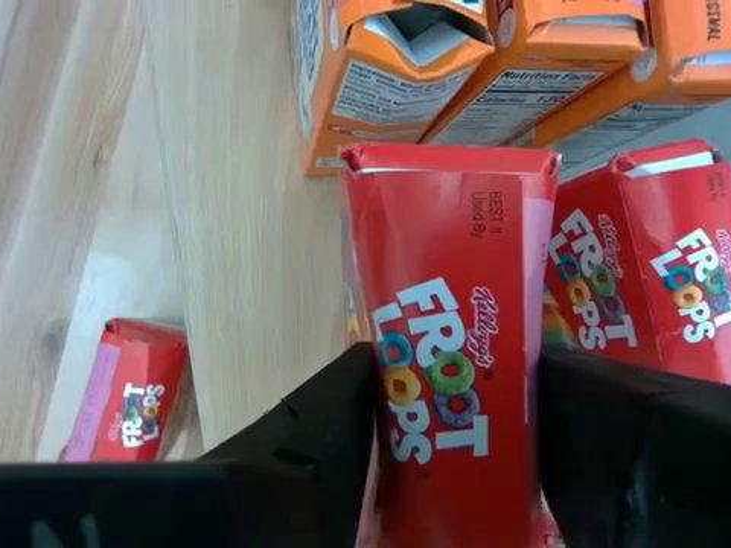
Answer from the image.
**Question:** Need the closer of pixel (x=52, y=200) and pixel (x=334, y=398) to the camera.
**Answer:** pixel (x=334, y=398)

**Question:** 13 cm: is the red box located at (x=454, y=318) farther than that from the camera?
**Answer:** no

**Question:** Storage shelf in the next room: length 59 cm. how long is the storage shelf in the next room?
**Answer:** 59 cm

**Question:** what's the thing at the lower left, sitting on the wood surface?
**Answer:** It's a small red Froot Loops box.

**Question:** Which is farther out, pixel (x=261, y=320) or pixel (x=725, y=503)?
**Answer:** pixel (x=261, y=320)

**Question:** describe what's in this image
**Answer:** A black gripper holds a red Froot Loops box above a light wood surface, with more red Froot Loops boxes and some orange boxes around it.

